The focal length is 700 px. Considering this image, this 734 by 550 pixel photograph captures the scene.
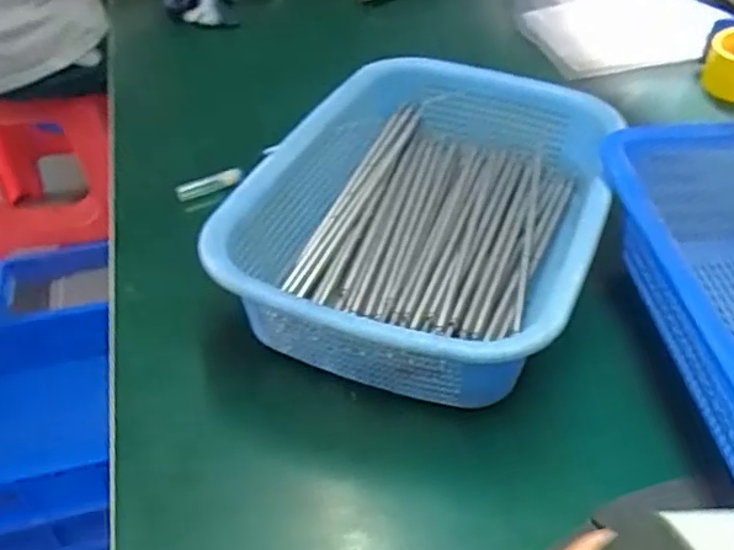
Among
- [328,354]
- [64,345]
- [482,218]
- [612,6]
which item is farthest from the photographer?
[64,345]

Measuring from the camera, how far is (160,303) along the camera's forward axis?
0.56 metres

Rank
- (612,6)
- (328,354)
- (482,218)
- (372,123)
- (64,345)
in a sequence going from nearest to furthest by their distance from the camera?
(328,354) < (482,218) < (372,123) < (612,6) < (64,345)

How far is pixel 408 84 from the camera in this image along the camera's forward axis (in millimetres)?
642

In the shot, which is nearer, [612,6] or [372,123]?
[372,123]

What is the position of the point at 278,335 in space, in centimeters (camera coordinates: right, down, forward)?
(-5.7, 4.2, 49.2)

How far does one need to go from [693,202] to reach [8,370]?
99.1cm

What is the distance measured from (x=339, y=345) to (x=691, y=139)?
316 millimetres

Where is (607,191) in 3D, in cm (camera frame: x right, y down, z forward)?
(18.0, -6.2, 50.5)

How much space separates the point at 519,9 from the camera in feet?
2.90

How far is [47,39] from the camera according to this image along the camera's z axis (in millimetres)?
1090

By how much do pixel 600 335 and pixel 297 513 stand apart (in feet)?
0.98

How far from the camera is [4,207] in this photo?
1.38m

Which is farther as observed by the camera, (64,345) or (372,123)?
(64,345)

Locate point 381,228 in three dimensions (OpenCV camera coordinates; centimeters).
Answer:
(1.5, -3.7, 56.7)

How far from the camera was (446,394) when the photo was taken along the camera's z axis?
46.0cm

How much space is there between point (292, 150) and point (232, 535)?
275mm

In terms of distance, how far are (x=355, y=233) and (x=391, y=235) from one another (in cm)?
2.9

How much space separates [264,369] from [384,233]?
0.474 feet

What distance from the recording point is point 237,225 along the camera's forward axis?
0.48 metres

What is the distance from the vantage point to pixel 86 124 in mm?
1227

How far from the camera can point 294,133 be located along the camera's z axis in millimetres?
549
